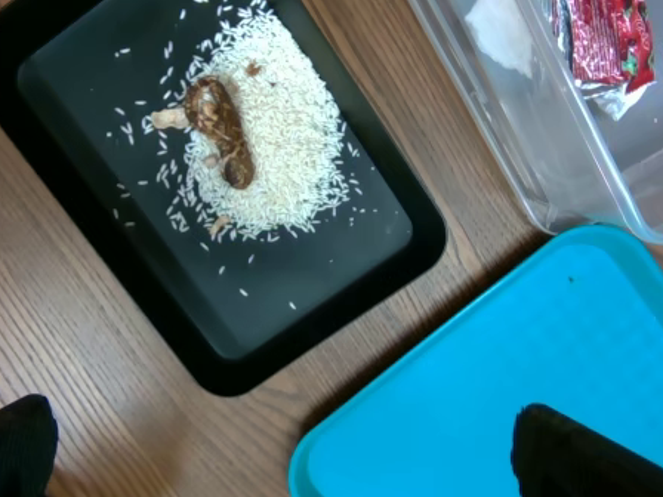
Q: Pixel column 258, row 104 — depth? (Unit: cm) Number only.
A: 31.4
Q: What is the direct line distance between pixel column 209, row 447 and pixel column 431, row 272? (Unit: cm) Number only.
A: 20.7
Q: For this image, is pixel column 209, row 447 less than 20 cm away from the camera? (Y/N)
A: N.
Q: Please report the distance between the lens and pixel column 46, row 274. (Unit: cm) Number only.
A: 31.5
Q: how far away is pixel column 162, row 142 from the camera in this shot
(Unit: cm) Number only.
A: 31.1
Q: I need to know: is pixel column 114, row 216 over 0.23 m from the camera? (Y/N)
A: Y.
